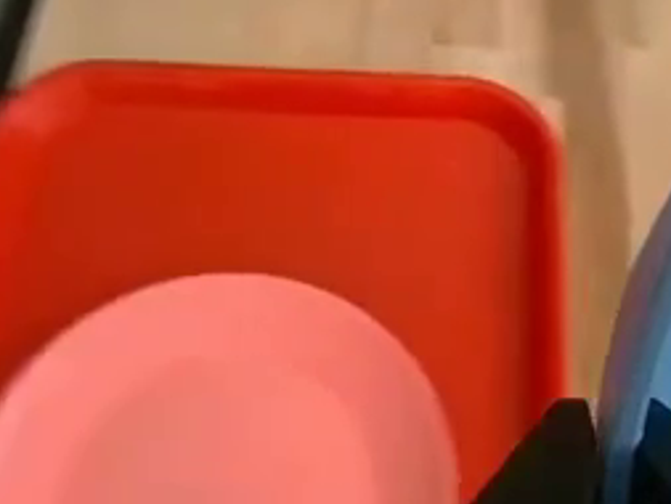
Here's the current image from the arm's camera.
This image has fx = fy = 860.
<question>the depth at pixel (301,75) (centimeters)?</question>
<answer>57.2 cm</answer>
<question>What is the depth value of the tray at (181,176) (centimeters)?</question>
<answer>56.8 cm</answer>
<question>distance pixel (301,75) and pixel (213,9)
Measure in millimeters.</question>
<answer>100 mm</answer>
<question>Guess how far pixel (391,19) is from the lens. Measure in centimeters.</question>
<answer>61.1 cm</answer>
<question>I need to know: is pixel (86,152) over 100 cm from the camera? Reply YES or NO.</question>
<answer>NO</answer>
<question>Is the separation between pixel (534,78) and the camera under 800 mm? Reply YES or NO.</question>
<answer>YES</answer>
